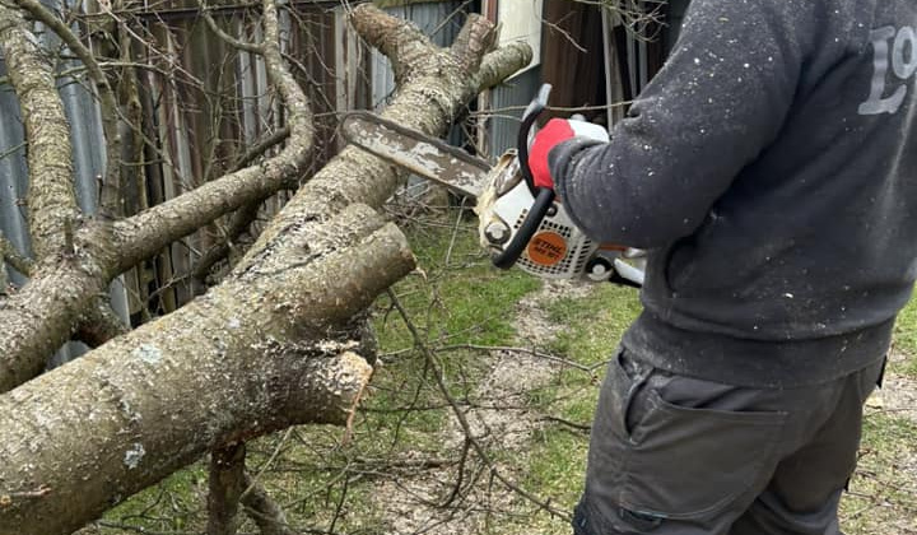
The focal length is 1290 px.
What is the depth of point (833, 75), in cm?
158.6
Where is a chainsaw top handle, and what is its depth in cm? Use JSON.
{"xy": [536, 191], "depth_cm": 184.4}
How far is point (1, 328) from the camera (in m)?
1.733
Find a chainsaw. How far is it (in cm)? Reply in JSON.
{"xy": [504, 199], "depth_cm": 189.0}
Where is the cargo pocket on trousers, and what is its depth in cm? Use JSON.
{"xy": [697, 457], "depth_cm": 175.6}
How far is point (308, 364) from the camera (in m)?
1.741
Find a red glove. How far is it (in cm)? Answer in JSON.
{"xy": [544, 148], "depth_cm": 181.1}
